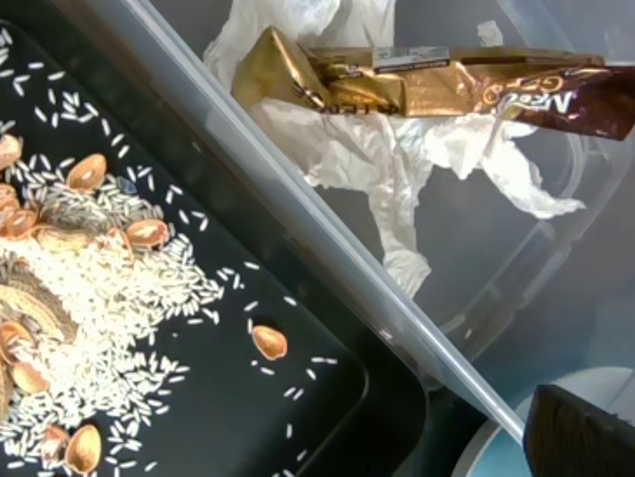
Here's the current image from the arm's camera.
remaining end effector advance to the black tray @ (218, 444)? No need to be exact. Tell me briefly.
That'd be 125 mm.

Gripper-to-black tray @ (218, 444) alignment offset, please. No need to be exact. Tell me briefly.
Shift it 18 mm to the left and 144 mm down.

